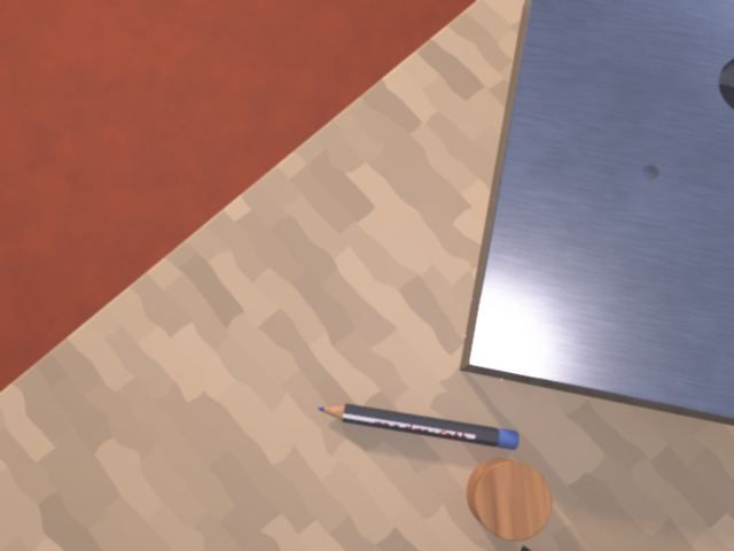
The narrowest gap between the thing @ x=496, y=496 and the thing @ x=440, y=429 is 4 mm.
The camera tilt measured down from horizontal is 78 deg.
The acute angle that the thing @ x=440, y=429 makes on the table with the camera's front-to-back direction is 79 deg.
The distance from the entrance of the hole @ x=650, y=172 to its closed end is 3 mm.
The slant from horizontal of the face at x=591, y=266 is 0 deg.
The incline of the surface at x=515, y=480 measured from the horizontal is 0 deg.
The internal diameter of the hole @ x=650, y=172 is 8 mm.
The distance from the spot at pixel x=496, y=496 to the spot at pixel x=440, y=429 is 41 mm.
